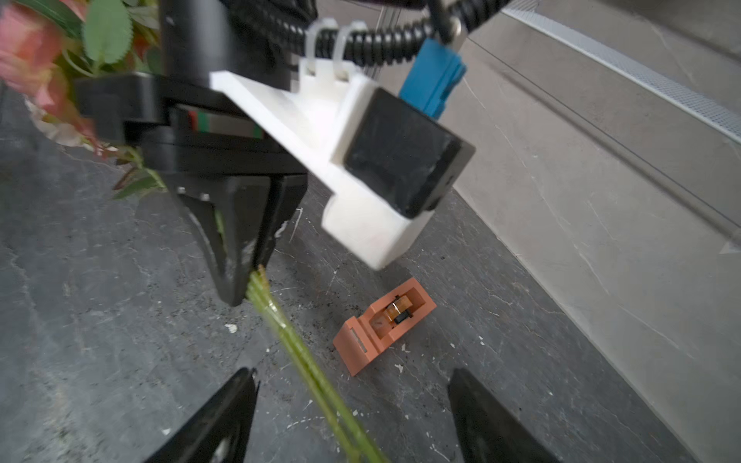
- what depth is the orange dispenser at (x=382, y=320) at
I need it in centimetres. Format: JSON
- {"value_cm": 29.4}
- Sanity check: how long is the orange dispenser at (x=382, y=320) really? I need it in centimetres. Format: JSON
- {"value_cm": 12.2}
